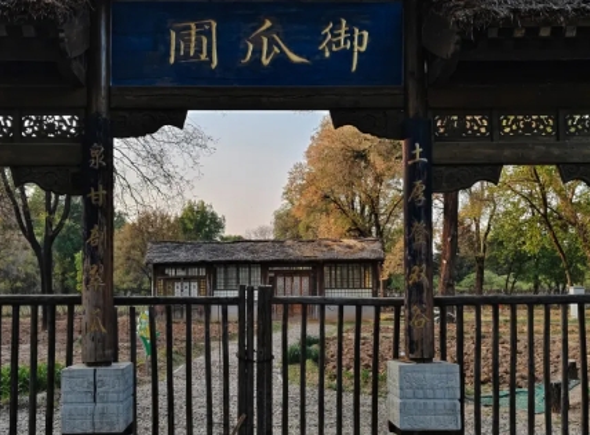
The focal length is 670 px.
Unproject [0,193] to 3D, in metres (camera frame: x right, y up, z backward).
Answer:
(-8.47, 0.69, -18.68)

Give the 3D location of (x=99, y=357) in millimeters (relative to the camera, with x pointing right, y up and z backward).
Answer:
(-1609, -1153, -5429)

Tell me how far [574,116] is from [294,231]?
40.9 metres

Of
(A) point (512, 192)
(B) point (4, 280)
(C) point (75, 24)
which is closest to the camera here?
(C) point (75, 24)

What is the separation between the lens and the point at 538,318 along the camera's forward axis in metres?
31.4

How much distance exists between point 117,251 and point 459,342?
40.0 m

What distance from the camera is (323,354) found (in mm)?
6557

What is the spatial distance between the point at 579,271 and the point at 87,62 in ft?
144

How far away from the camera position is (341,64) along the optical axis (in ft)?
18.9

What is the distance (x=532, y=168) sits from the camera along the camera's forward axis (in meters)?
22.0

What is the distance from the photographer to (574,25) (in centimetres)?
520

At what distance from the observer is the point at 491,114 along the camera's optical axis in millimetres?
5904

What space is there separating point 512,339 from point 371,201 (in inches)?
947

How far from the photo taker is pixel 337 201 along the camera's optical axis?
31417 millimetres

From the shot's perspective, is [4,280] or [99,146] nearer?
[99,146]

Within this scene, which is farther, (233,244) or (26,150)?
(233,244)

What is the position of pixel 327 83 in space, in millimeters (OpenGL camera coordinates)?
(277, 1162, -5748)

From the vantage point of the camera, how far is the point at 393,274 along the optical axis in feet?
117

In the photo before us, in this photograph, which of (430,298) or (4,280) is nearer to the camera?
(430,298)

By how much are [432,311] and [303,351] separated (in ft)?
5.27

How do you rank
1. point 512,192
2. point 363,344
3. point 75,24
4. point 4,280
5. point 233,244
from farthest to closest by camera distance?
point 4,280, point 233,244, point 512,192, point 363,344, point 75,24

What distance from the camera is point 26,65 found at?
5.57 meters

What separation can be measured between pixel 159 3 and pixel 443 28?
94.3 inches
